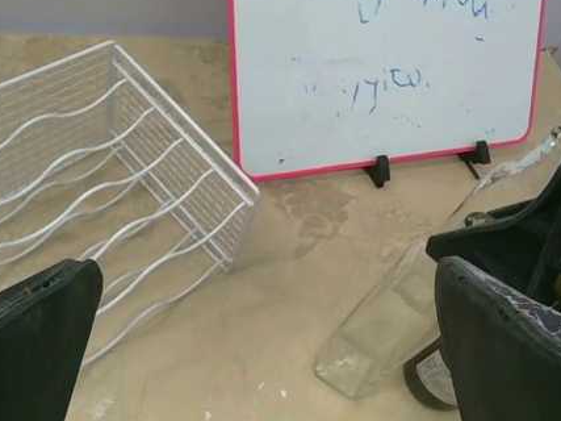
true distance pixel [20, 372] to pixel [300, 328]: 469 millimetres
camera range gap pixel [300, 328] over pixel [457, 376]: 433 millimetres
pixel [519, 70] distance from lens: 712 millimetres
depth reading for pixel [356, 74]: 626 millimetres
